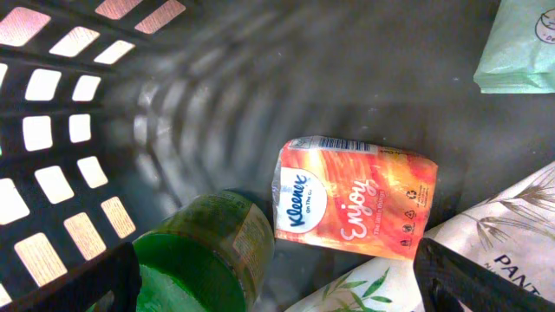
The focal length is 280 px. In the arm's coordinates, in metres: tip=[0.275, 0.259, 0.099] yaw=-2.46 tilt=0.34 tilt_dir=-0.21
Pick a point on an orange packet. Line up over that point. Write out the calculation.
Orange packet: at (353, 186)
Spot straight below the gripper: (300, 201)
Offset right in the picture: about 0.027 m
Offset up in the picture: about 0.011 m
Picture right, in the arm's axes = (cos(yaw), sin(yaw)) = (cos(-2.46), sin(-2.46)) = (-0.777, -0.630)
Picture up, in the arm's axes = (-sin(yaw), cos(yaw)) = (0.630, -0.777)
Move = offset right * picture right + offset up * picture up = 0.027 * (-0.777, -0.630) + 0.011 * (0.630, -0.777) = (-0.014, -0.026) m
New position = tip + move = (0.275, 0.259) + (-0.014, -0.026) = (0.261, 0.233) m
Length of the move = sqrt((-0.014)^2 + (-0.026)^2) = 0.030 m
Lined up before moving (within 0.02 m)? 0.030 >= 0.02, so no
